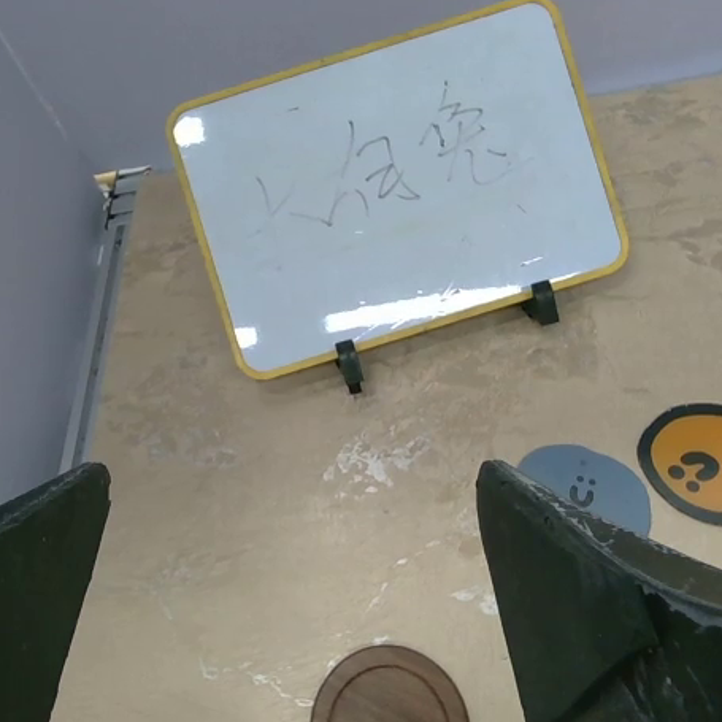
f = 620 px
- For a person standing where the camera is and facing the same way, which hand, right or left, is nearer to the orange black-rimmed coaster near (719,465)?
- right
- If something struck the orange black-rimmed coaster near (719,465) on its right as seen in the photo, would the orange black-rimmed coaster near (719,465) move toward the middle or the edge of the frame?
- the middle
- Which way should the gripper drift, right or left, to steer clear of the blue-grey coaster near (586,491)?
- left
